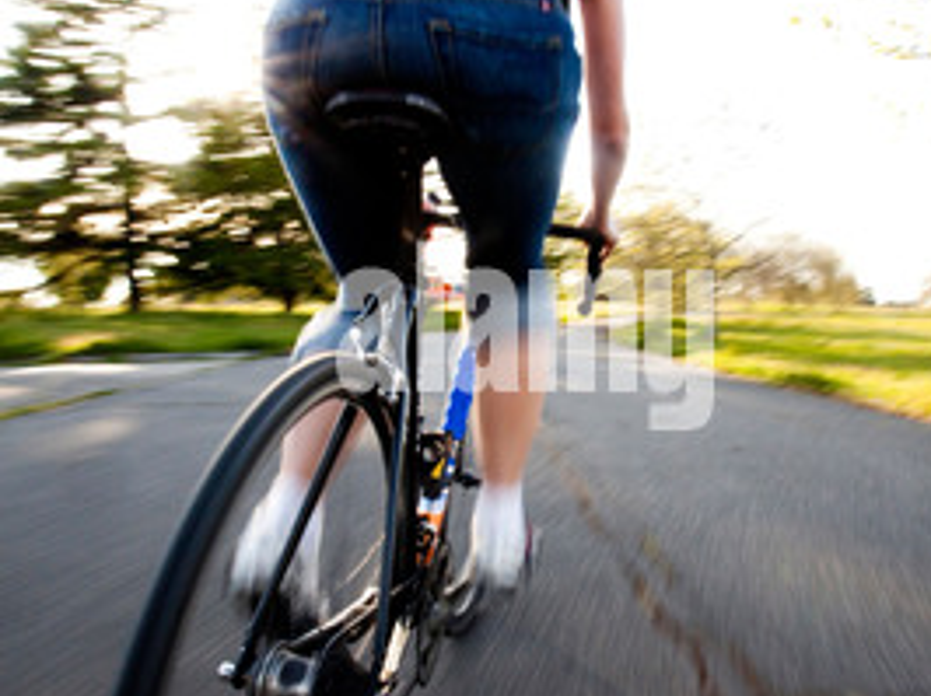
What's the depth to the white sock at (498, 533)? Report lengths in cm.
175 cm.
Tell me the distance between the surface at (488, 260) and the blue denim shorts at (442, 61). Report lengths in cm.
Straight line: 36 cm.
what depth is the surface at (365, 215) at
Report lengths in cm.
139 cm.
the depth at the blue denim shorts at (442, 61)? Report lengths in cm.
The depth is 122 cm.
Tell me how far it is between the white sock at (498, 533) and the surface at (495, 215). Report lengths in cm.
My estimate is 59 cm.
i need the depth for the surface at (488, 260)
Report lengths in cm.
I'd estimate 151 cm.
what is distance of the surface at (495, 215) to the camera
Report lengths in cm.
Looks like 143 cm.
